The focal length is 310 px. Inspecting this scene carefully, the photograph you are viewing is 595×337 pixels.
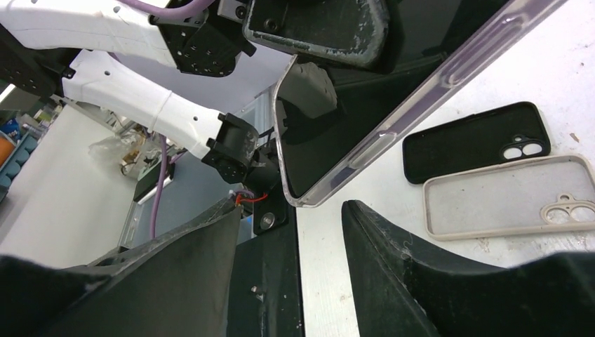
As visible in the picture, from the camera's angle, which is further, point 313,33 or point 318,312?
point 318,312

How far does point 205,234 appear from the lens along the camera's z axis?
0.10 meters

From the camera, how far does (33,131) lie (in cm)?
236.8

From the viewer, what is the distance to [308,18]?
0.12 m

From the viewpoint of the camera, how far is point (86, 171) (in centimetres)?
247.7

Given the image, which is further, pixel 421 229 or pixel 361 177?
pixel 361 177

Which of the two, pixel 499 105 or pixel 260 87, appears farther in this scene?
pixel 260 87

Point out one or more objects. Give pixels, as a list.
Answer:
- clear-cased phone [351, 133]

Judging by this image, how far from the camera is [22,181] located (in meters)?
2.09

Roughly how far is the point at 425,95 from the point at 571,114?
34.6 cm

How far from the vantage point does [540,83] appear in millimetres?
354

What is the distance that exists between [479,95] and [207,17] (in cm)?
34.8

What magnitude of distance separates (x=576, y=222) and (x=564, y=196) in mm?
27

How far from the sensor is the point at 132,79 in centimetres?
40.2

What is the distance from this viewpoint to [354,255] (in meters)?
0.12

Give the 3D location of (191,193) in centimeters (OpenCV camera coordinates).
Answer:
(-24.8, 6.1, 72.9)

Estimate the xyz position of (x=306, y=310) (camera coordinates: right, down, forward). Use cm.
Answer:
(1.5, 18.2, 38.7)

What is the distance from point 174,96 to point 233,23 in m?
0.21
